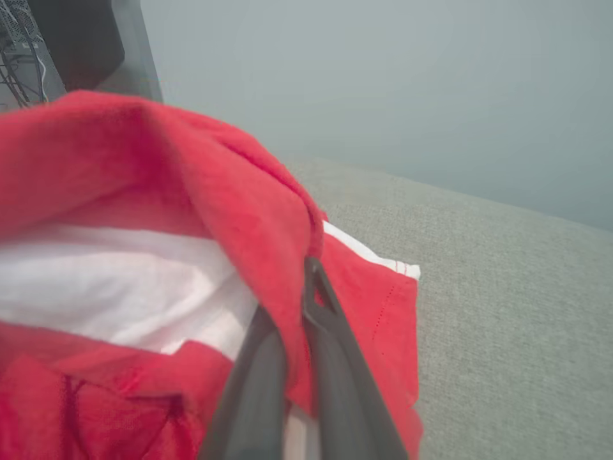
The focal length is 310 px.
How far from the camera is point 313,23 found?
1.555ft

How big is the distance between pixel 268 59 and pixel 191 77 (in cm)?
16.5

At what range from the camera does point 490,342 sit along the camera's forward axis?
0.596ft

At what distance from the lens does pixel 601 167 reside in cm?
47.6

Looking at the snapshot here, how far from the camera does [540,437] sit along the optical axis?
0.144 meters

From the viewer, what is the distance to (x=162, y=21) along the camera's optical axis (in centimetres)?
53.4

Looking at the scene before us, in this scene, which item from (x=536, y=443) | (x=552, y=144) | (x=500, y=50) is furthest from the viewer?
(x=552, y=144)

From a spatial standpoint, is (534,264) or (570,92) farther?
(570,92)

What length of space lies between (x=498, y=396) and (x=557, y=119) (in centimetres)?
47.3

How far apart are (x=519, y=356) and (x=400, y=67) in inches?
17.29

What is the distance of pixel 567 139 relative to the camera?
467 millimetres

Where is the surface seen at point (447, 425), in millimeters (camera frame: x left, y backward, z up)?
(-70, -148, -97)

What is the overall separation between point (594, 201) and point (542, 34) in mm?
295

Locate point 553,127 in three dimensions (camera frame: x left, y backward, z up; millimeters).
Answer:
(-371, -463, 154)

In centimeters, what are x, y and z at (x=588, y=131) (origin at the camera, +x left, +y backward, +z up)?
(-41.6, -45.2, 14.5)

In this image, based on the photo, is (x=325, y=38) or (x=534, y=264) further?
(x=325, y=38)

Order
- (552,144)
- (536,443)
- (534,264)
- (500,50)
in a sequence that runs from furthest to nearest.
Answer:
(552,144) → (500,50) → (534,264) → (536,443)

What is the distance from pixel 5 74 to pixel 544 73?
134.7 cm

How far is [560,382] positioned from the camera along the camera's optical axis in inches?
6.53

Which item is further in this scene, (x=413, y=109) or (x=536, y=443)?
(x=413, y=109)

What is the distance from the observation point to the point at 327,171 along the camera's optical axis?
31.9cm

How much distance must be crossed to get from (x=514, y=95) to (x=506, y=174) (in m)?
0.132

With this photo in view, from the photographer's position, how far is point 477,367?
6.69 inches
